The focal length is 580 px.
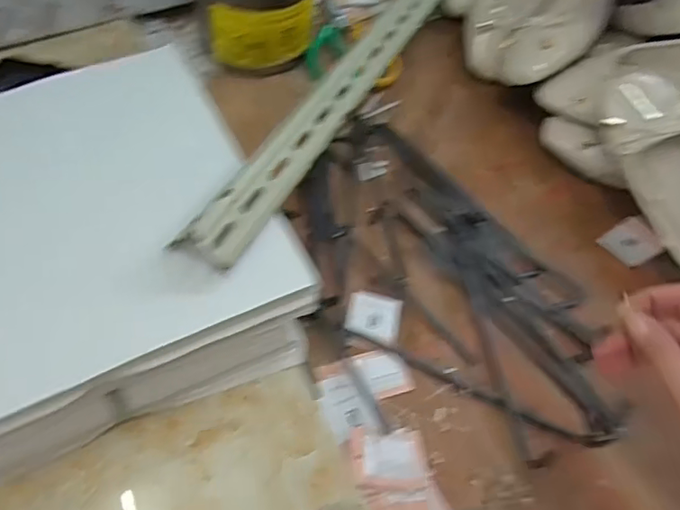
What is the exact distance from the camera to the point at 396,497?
41.5 centimetres

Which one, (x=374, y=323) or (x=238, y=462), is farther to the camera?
(x=374, y=323)

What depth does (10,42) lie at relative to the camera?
56.1 centimetres

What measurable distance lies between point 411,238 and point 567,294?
0.474 feet

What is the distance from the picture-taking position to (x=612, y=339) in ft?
1.328

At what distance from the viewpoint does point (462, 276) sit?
53.2 cm

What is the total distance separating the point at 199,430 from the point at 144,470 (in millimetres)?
45

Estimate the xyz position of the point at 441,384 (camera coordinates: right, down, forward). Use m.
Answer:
(0.076, 0.098, 0.463)

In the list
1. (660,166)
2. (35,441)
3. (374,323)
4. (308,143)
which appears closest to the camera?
(35,441)

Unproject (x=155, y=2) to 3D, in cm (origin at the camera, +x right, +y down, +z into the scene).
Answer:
(-20.4, -27.9, 61.2)

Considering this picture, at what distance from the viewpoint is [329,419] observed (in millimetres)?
433

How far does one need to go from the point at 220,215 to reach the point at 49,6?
0.382 m

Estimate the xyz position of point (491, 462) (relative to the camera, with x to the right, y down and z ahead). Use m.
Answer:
(0.106, 0.147, 0.438)

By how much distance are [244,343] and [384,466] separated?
0.131 metres

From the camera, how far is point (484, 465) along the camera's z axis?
1.432 feet

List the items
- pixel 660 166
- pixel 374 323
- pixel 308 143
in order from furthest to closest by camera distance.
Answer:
pixel 660 166 > pixel 374 323 > pixel 308 143

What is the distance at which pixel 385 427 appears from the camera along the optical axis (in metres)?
0.439

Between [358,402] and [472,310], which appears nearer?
[358,402]

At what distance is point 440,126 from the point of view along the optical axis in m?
0.640

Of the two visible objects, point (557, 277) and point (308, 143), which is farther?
point (557, 277)

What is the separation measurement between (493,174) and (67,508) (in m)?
0.490

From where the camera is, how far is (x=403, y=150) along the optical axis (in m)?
0.606

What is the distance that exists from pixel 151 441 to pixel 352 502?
0.472 feet
